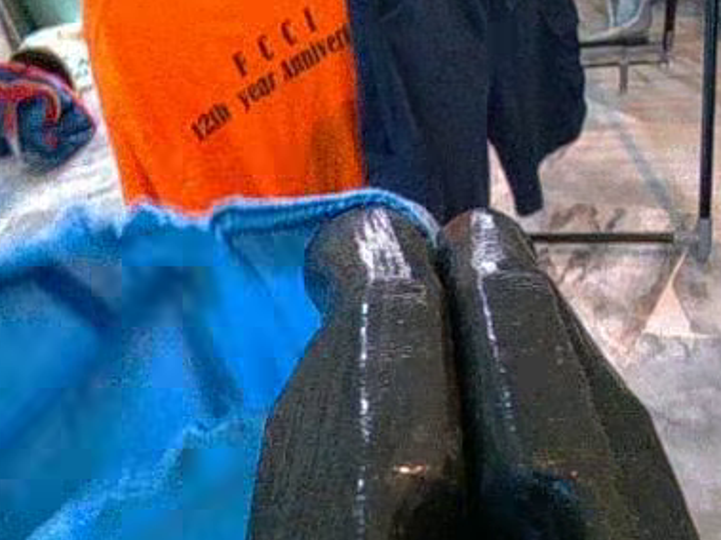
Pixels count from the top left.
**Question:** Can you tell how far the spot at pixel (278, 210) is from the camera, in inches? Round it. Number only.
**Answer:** 5

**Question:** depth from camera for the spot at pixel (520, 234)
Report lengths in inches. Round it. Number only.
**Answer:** 4

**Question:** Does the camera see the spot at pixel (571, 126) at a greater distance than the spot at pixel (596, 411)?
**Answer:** yes

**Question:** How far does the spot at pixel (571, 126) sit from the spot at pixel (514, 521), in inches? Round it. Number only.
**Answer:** 37

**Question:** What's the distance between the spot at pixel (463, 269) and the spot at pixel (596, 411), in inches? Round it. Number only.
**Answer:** 1

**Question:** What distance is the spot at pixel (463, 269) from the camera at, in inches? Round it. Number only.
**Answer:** 3

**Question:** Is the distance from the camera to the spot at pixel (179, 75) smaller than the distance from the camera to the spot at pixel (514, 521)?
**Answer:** no

